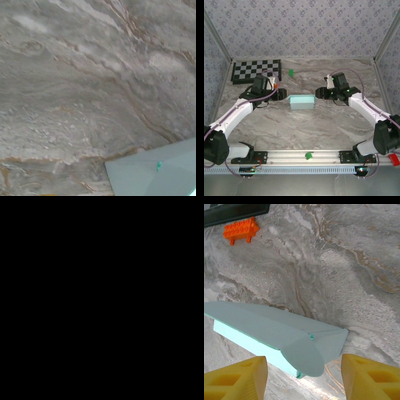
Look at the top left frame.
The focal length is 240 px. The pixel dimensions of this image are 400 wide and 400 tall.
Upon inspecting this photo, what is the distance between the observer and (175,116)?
11.31 inches

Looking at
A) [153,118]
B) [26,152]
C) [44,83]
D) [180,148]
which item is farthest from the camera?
[153,118]

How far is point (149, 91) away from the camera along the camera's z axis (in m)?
0.29

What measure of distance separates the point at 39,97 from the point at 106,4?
0.460 ft

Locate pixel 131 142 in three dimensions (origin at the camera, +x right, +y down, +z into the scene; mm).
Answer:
(36, 49, 261)

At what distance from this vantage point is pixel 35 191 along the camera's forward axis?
8.74 inches

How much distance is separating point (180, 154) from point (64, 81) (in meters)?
0.14

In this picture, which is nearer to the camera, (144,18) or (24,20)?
(24,20)

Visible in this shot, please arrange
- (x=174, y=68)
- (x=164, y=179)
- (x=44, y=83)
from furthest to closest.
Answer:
(x=174, y=68) > (x=44, y=83) > (x=164, y=179)

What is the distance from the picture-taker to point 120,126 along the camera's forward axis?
263mm

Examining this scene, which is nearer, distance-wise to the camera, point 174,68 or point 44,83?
point 44,83

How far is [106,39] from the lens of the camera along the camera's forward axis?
28.8cm

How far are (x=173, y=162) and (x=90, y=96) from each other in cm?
13.1

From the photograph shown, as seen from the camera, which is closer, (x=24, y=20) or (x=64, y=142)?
(x=64, y=142)

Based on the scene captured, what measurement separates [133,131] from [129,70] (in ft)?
0.24

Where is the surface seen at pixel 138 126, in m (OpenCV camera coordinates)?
(0.046, 0.032, 0.269)

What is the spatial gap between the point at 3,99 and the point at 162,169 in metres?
0.16

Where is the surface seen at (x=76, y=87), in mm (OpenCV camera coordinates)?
(-21, -10, 261)

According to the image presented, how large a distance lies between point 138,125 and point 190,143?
0.06 m

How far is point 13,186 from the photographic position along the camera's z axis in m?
0.22

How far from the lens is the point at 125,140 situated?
26.0cm

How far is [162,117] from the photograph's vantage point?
0.28 metres

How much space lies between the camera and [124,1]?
310 millimetres
